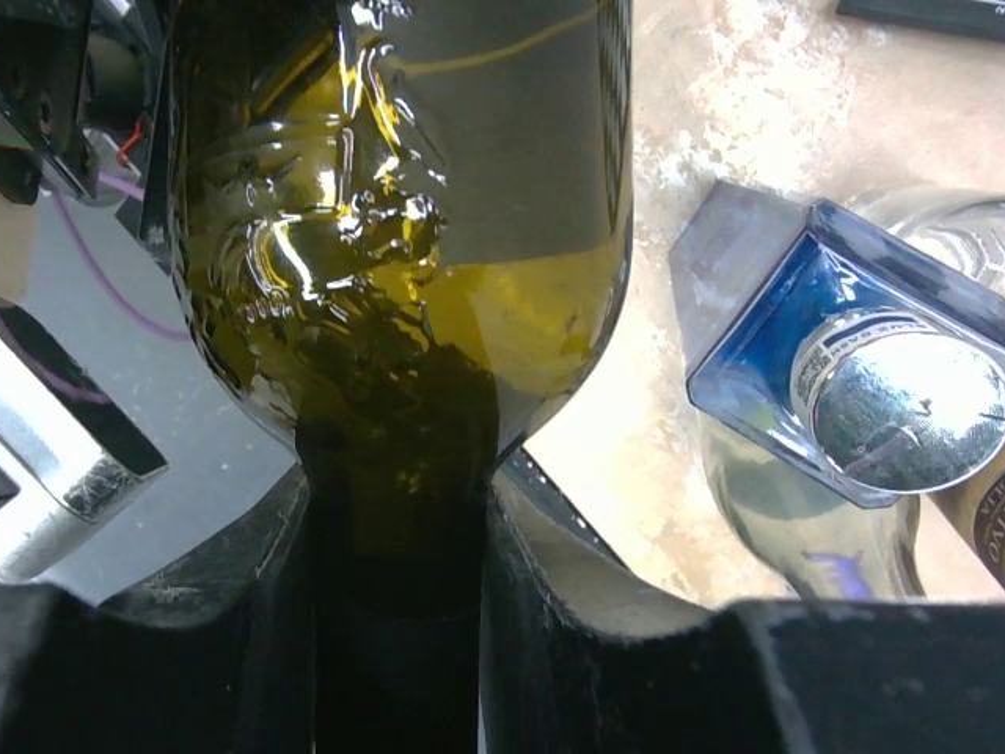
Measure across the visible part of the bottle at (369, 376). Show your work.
Physical size ≈ 6.0 cm
Edges: (217, 376), (584, 376)
Size in pixels = 584 - 217 = 367 px
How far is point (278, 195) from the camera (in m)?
0.095
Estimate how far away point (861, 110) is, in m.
0.370
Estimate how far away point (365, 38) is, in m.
0.088
